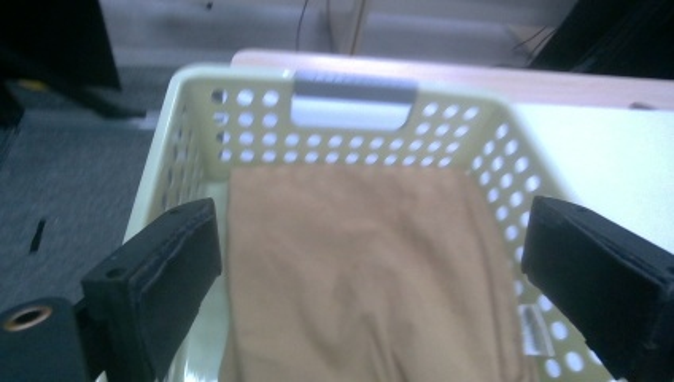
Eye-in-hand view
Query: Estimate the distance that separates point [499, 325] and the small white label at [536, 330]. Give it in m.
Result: Approx. 0.021 m.
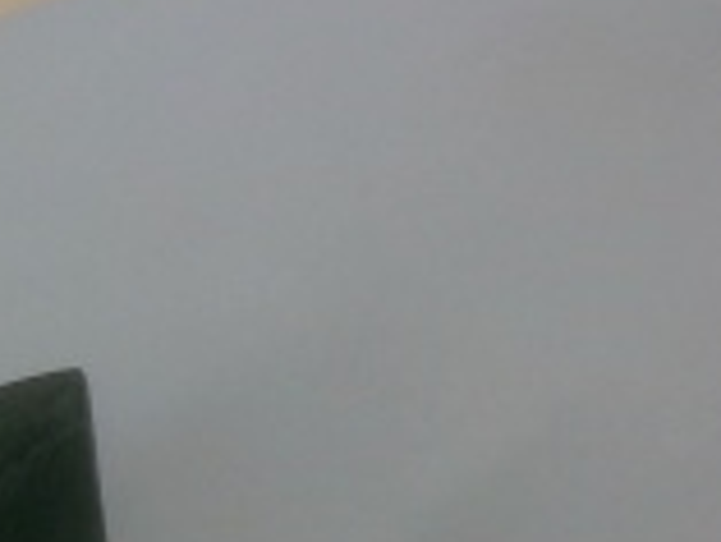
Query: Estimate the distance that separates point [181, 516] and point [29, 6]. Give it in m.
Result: Approx. 0.238 m.
